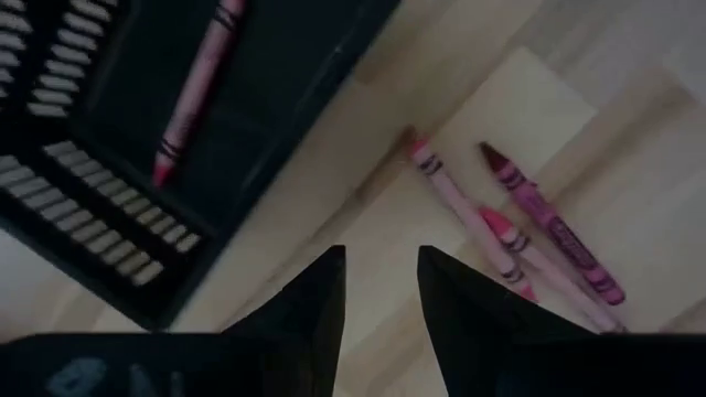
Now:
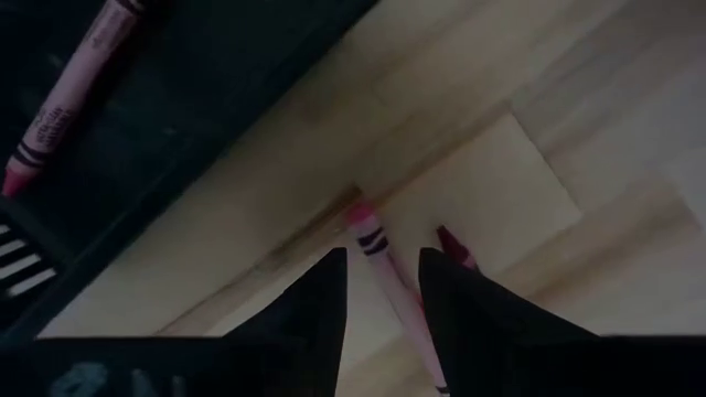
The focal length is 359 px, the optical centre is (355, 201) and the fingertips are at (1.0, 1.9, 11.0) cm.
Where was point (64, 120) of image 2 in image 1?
[191, 122]
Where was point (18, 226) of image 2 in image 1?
[167, 207]
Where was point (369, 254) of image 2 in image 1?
[430, 174]
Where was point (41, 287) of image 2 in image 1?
[198, 247]
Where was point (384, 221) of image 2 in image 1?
[436, 148]
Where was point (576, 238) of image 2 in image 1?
[595, 132]
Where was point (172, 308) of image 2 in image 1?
[280, 255]
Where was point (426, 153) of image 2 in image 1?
[460, 88]
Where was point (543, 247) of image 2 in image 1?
[569, 144]
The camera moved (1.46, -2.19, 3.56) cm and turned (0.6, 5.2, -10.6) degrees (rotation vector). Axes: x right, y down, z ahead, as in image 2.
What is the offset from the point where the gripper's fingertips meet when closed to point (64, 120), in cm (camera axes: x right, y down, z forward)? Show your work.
Match in image 1: (191, 122)
Lens distortion: small
With the camera's turn undone = (191, 122) rotated by (-0.6, -5.2, 10.6) degrees = (169, 89)
Shift in x = 169 - 64 = 105 px
Pixels from centre = 169 - 355 = -186 px
Depth = (focal length * move right - pixels from centre * move ahead) / shift = (359 * 1.46 - (-186) * 3.56) / 105 = (524.14 - (-662.16)) / 105 = 1186.3 / 105 = 11.3 cm
Right of the camera = (x - centre x) * depth / focal length = (64 - 355) * 11.3 / 359 = -9.2 cm
Down from the camera = (y - centre y) * depth / focal length = (120 - 201) * 11.3 / 359 = -2.5 cm
From the fingertips = (right, down, depth) - fingertips = (-9.2, -2.5, 11.3) - (1.0, 1.9, 11.0) = (-10.2, -4.4, 0.3) cm
Between the fingers? no
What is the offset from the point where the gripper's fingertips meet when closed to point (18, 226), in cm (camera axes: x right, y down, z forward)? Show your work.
Match in image 1: (167, 207)
Lens distortion: small
With the camera's turn undone = (167, 207) rotated by (-0.6, -5.2, 10.6) degrees = (125, 171)
Shift in x = 125 - 18 = 107 px
Pixels from centre = 125 - 355 = -230 px
Depth = (focal length * move right - pixels from centre * move ahead) / shift = (359 * 1.46 - (-230) * 3.56) / 107 = (524.14 - (-818.8)) / 107 = 1342.94 / 107 = 12.6 cm
Right of the camera ~ -12.0 cm
Down from the camera ~ 0.9 cm
From the fingertips = (right, down, depth) - fingertips = (-12.0, 0.9, 12.6) - (1.0, 1.9, 11.0) = (-13.0, -1.0, 1.6) cm
Between the fingers? no
